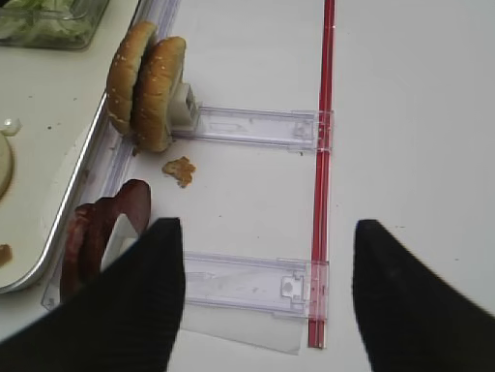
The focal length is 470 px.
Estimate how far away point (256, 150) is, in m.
0.379
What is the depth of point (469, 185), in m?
0.356
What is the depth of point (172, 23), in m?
0.463
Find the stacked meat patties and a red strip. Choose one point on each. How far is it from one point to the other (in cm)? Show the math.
Stacked meat patties: at (102, 232), depth ≈ 27.8 cm
Red strip: at (325, 149), depth ≈ 37.5 cm
Difference across the image ≈ 14.8 cm
Depth difference = 37.5 − 27.8 = 9.7 cm
Distance = √(difference across the image² + depth difference²) = √(14.8² + 9.7²) = 17.7 cm
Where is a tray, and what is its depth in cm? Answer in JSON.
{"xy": [54, 101], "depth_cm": 40.7}
